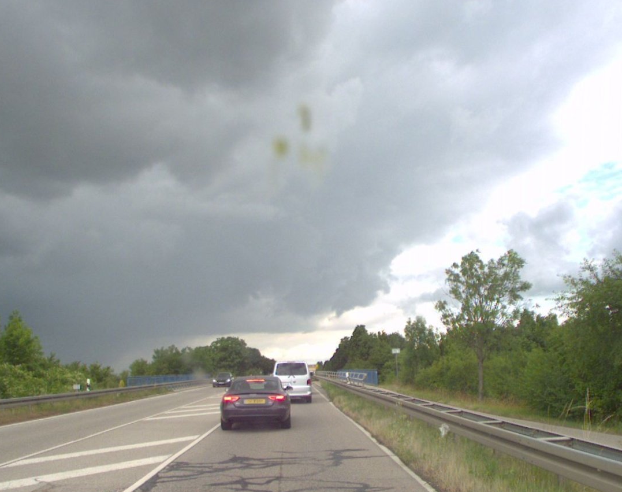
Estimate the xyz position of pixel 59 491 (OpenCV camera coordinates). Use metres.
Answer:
(-3.32, 3.15, 6.76)

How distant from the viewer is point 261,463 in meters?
8.63

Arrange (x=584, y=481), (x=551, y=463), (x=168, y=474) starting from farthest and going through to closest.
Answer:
(x=168, y=474)
(x=551, y=463)
(x=584, y=481)

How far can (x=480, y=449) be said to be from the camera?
7726 mm

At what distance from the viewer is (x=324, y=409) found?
67.5 ft

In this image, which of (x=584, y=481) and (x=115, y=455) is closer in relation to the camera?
(x=584, y=481)

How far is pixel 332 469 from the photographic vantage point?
818cm

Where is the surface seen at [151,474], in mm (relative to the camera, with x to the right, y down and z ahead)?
(-2404, 3356, 7827)

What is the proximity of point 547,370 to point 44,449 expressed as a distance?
12.9m

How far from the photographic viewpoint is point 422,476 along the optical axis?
7369 millimetres

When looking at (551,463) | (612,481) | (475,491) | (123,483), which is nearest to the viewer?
(612,481)

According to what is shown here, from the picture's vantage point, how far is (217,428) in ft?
47.7

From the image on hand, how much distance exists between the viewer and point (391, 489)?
21.8 feet

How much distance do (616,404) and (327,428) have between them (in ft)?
25.1

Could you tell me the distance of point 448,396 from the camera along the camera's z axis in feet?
86.4

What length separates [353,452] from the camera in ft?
32.0

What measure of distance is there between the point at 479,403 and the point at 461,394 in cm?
286

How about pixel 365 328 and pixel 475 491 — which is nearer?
pixel 475 491

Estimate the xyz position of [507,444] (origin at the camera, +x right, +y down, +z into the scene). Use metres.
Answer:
(2.35, 2.34, 6.46)

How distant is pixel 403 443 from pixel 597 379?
7.44 m

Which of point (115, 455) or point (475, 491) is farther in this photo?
point (115, 455)

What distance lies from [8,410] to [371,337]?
200 ft

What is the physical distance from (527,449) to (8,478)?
7227 mm
